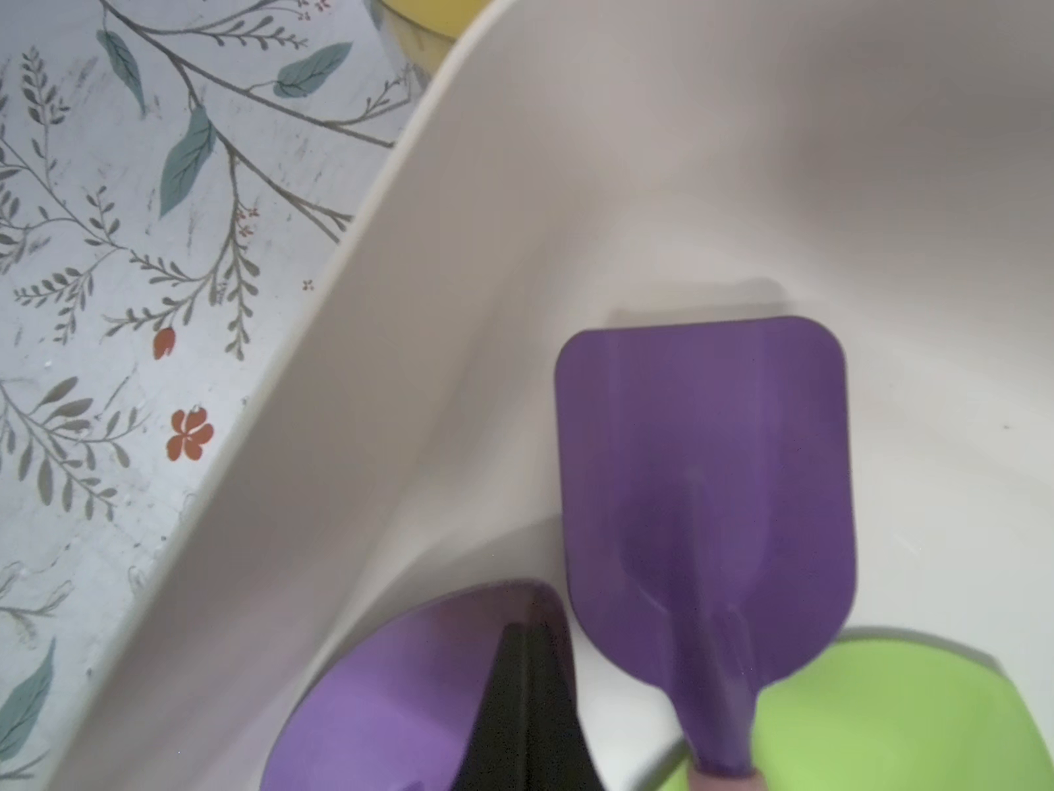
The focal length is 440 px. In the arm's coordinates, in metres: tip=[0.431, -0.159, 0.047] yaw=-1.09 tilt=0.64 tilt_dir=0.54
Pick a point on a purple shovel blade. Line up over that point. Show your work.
Purple shovel blade: at (702, 413)
Spot straight below the gripper: (528, 607)
Error right in the image ≈ 0.046 m
Error up in the image ≈ 0.048 m
Image right, in the arm's axes = (cos(yaw), sin(yaw)) = (cos(-1.09), sin(-1.09)) = (0.462, -0.887)
Image up, in the arm's axes = (-sin(yaw), cos(yaw)) = (0.887, 0.462)
Move = error right × image right + error up × image up = 0.046 × (0.462, -0.887) + 0.048 × (0.887, 0.462) = (0.064, -0.019) m
New position = tip + move = (0.431, -0.159) + (0.064, -0.019) = (0.495, -0.178) m
Distance to move = √(0.064² + (-0.019)²) = 0.067 m
Already lined up (within 0.02 m)? 0.067 ≥ 0.02, so no
